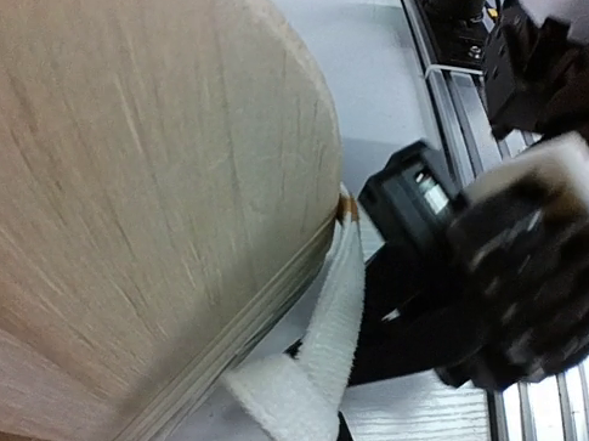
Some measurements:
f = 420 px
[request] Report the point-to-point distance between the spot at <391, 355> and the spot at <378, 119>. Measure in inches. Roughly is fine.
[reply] Close to 9 inches.
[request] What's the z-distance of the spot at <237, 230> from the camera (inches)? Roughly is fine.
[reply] It's about 3 inches away.
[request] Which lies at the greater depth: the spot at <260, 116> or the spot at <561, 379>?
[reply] the spot at <561, 379>
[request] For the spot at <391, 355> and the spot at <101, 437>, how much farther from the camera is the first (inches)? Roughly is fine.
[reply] Just about 2 inches.
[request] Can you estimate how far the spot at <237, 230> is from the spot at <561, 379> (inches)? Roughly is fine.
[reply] They're about 9 inches apart.
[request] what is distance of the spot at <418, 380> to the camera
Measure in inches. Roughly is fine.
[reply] Depth: 8 inches.
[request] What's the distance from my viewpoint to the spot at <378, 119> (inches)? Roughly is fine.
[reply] Roughly 13 inches from the viewpoint.
